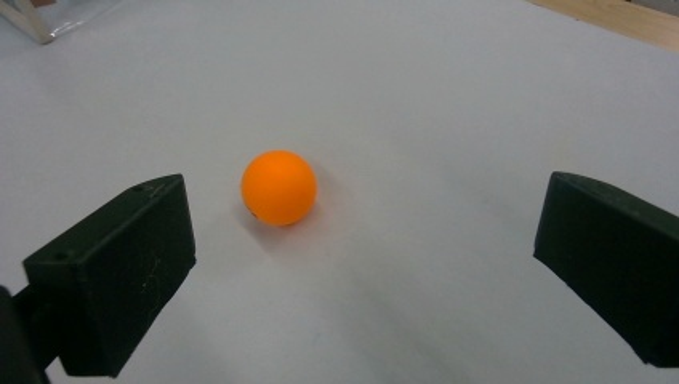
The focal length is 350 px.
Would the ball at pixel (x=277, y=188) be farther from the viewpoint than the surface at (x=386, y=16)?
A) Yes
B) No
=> B) No
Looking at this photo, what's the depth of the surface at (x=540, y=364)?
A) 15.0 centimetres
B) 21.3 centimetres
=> A) 15.0 centimetres
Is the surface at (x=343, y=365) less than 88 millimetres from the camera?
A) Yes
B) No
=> B) No
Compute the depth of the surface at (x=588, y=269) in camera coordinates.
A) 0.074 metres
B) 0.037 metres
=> A) 0.074 metres
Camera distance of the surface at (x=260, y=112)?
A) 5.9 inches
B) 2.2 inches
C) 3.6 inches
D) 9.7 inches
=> D) 9.7 inches
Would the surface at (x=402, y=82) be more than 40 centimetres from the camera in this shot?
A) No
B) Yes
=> A) No
